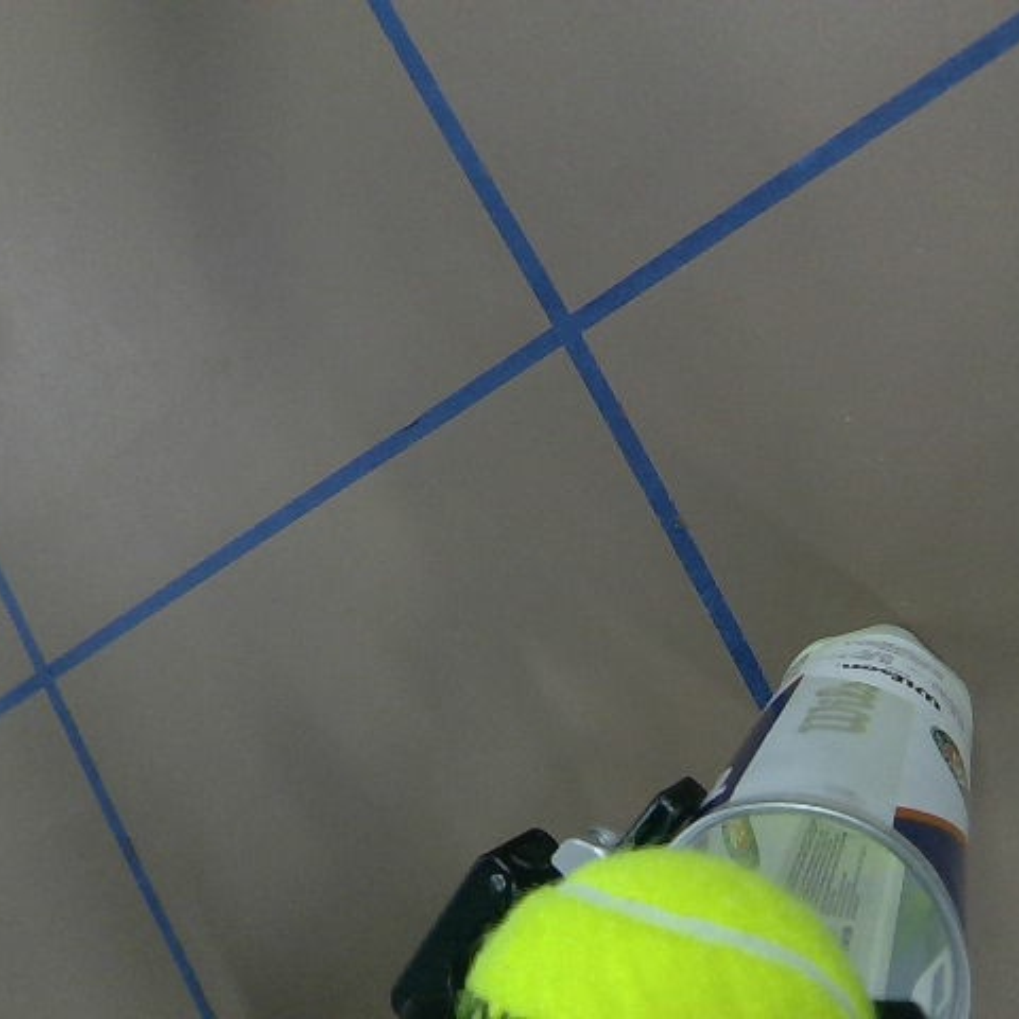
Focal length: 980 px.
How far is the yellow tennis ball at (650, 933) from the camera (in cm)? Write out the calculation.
True span ≈ 5.0 cm
Endpoints: (493, 933), (828, 933)
Span in pixels = 828 − 493 = 335 px
Distance from the camera = focal length × true span / span in pixels = 980 × 5.0 / 335 = 14.6 cm
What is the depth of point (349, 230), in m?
0.487
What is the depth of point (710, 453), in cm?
43.4
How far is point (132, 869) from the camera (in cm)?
59.1
